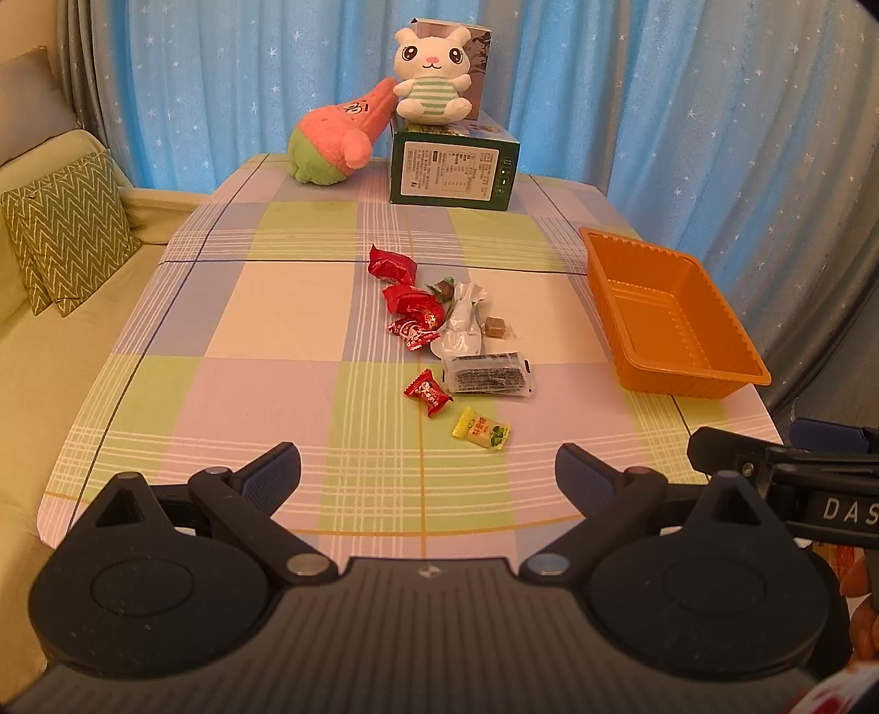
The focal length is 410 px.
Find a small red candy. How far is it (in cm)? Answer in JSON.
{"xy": [429, 391], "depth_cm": 35.8}
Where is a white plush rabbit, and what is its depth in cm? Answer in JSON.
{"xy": [432, 76], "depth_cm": 54.0}
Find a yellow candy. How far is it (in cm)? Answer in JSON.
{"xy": [480, 429], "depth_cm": 34.4}
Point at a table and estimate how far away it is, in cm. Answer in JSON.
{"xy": [263, 307], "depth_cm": 43.8}
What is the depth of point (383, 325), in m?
0.440
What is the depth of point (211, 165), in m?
1.089
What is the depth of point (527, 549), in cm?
28.0
